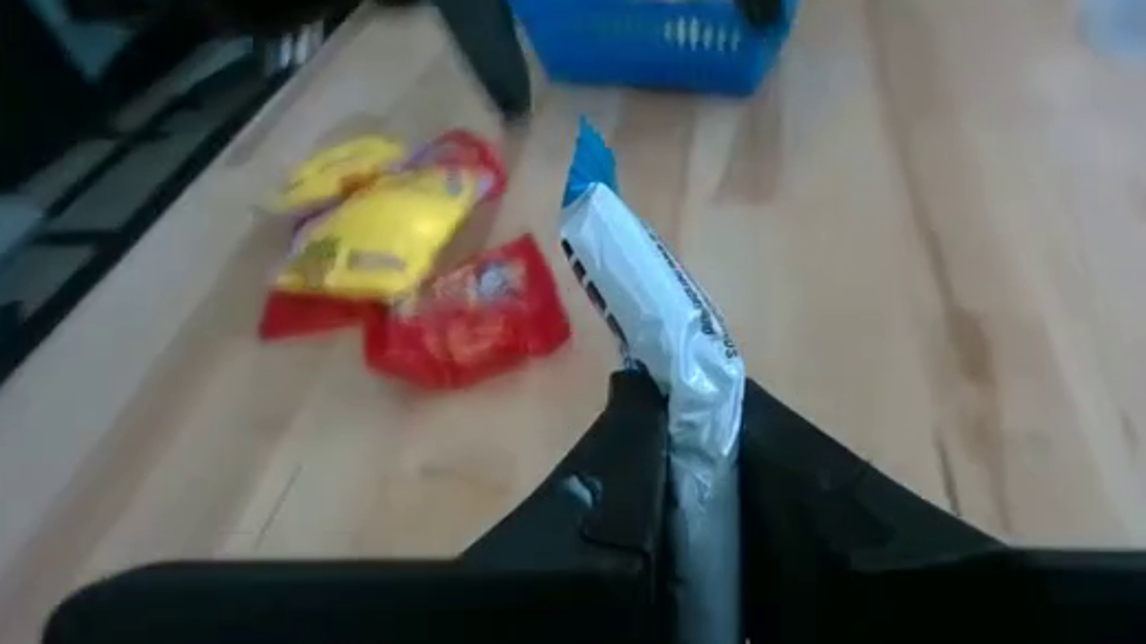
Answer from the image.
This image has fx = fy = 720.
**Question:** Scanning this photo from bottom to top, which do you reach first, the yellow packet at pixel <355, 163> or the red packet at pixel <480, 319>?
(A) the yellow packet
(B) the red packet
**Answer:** B

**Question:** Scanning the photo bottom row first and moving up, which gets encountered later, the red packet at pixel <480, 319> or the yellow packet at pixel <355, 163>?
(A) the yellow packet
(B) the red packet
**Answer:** A

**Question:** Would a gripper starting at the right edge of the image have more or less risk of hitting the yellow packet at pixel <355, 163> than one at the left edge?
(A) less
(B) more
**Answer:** A

